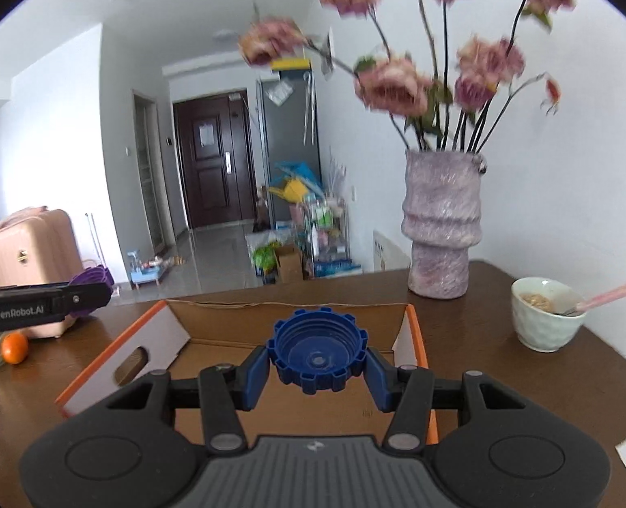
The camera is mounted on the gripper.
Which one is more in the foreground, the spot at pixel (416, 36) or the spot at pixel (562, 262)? The spot at pixel (562, 262) is in front.
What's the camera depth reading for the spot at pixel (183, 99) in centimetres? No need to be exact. It's 397 centimetres away.
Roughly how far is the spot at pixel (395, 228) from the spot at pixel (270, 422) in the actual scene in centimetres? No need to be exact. approx 109 centimetres
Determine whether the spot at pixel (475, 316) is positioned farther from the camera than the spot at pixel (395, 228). no
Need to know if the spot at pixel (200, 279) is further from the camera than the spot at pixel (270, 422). yes
